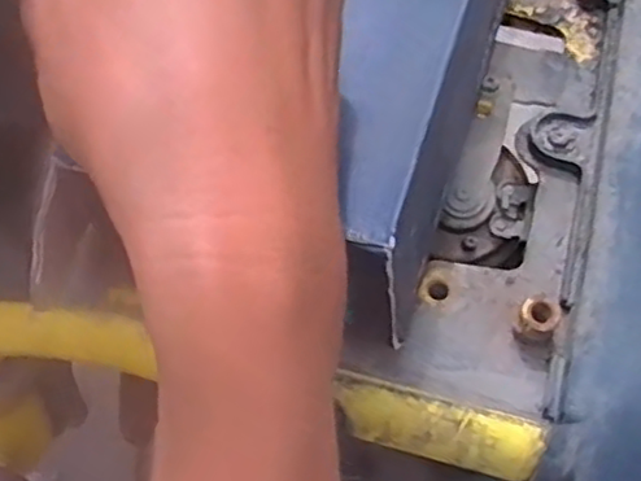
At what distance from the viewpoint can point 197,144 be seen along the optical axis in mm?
175

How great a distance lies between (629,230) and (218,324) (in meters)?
0.19

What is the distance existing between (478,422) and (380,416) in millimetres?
35

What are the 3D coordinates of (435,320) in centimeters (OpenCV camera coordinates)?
(4.3, 3.0, 30.0)

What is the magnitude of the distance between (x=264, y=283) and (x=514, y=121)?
0.20 meters

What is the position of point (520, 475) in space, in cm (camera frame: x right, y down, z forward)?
(7.3, 8.5, 28.7)

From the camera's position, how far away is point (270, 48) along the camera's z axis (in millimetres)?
185

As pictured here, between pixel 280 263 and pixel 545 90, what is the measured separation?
0.697ft

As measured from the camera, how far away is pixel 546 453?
277 millimetres

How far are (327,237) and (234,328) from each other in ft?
0.11

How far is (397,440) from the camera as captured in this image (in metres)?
0.29

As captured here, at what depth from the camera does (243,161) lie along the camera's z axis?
0.18 meters

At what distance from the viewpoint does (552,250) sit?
1.027ft

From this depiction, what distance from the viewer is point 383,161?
24.7cm

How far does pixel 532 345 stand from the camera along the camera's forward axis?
0.965 feet

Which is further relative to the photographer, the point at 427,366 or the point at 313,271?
the point at 427,366

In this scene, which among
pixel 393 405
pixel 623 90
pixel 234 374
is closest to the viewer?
pixel 234 374

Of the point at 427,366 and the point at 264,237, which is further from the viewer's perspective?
the point at 427,366

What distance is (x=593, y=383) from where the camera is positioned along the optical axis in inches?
10.84

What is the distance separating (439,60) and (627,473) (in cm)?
15.1

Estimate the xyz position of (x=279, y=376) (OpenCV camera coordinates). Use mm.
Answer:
(-9, 31, 182)

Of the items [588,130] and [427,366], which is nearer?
[427,366]

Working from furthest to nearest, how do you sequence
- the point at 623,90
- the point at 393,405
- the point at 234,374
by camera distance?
the point at 623,90 → the point at 393,405 → the point at 234,374
